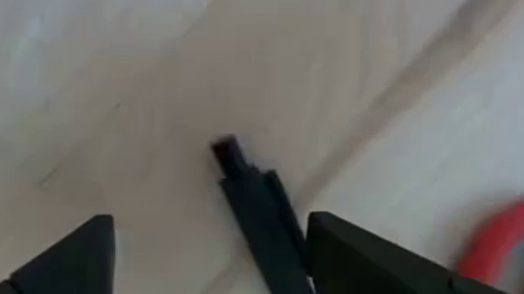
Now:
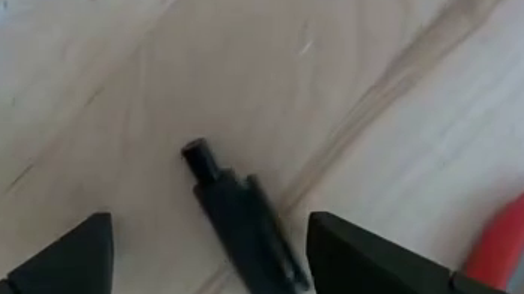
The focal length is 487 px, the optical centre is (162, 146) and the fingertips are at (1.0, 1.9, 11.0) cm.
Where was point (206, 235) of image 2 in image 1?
[229, 226]
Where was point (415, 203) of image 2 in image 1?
[413, 204]
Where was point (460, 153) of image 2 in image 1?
[456, 164]
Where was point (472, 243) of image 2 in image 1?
[466, 243]
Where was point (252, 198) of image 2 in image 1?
[272, 193]
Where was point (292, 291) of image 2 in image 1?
[305, 280]
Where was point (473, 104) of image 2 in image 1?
[468, 121]
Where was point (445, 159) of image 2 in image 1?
[442, 168]
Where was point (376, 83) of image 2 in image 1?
[379, 97]
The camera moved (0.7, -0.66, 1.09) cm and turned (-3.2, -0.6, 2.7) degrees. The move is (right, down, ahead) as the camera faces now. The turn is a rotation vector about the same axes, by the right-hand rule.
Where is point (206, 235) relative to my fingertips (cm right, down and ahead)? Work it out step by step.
Match in image 1: (229, 226)
Lens distortion: small
Corrected for the turn = (229, 226) rotated by (3.2, 0.6, -2.7) degrees = (237, 195)
Shift in y = 195 − 235 = -40 px
Pixels from centre = 195 − 146 = 49 px
Depth = (focal length × move down − pixels from centre × move ahead) ÷ shift = (487 × (-0.66) − 49 × 1.09) ÷ (-40) = (-321.42 − 53.41) ÷ (-40) = -374.83 ÷ (-40) = 9.4 cm
Right of the camera = (x − centre x) × depth ÷ focal length = (206 − 162) × 9.4 ÷ 487 = 0.8 cm
Down from the camera = (y − centre y) × depth ÷ focal length = (235 − 146) × 9.4 ÷ 487 = 1.7 cm
Offset = (right, down, depth) − fingertips = (0.8, 1.7, 9.4) − (1.0, 1.9, 11.0) = (-0.2, -0.2, -1.6) cm
Would the fingertips close on that exact spot? yes
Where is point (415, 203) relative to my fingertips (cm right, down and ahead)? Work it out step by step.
Match in image 1: (413, 204)
Lens distortion: small
Corrected for the turn = (413, 204) rotated by (3.2, 0.6, -2.7) degrees = (420, 165)
Shift in y = 165 − 203 = -38 px
Pixels from centre = 165 − 146 = 19 px
Depth = (focal length × move down − pixels from centre × move ahead) ÷ shift = (487 × (-0.66) − 19 × 1.09) ÷ (-38) = (-321.42 − 20.71) ÷ (-38) = -342.13 ÷ (-38) = 9.0 cm
Right of the camera = (x − centre x) × depth ÷ focal length = (415 − 162) × 9.0 ÷ 487 = 4.7 cm
Down from the camera = (y − centre y) × depth ÷ focal length = (203 − 146) × 9.0 ÷ 487 = 1.1 cm
Offset = (right, down, depth) − fingertips = (4.7, 1.1, 9.0) − (1.0, 1.9, 11.0) = (3.7, -0.8, -2.0) cm
Would the fingertips close on that exact spot? maybe
